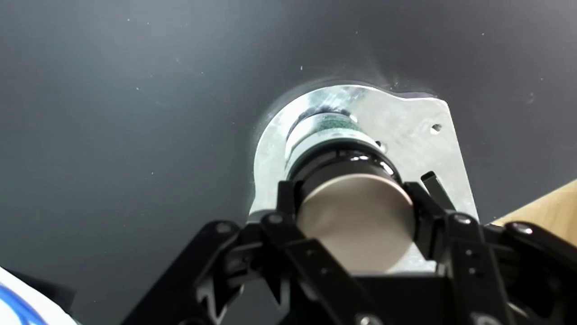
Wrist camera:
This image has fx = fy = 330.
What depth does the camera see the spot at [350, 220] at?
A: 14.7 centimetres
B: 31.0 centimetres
A
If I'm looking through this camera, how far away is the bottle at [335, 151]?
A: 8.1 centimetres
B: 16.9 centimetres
B
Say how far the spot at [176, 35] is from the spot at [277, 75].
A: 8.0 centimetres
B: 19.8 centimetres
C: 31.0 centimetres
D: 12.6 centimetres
A
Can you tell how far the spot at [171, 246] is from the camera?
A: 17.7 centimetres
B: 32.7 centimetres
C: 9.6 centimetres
B
